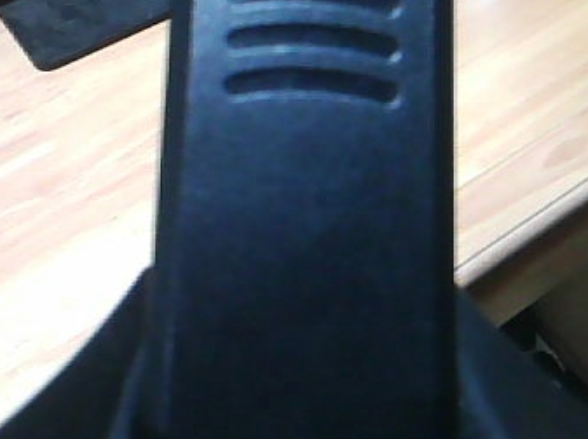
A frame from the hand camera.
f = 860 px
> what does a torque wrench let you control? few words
how tightly a fastener is turned
> distance from camera to the spot @ [304, 197] in millimeters? Roughly is fine.
around 93 millimetres
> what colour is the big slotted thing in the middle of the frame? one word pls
Black
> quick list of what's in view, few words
dark slotted part, wooden surface, dark flat object in corner
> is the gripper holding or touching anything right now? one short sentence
I can't tell, because a dark slotted part fills the middle of the view and no clear grip is visible.
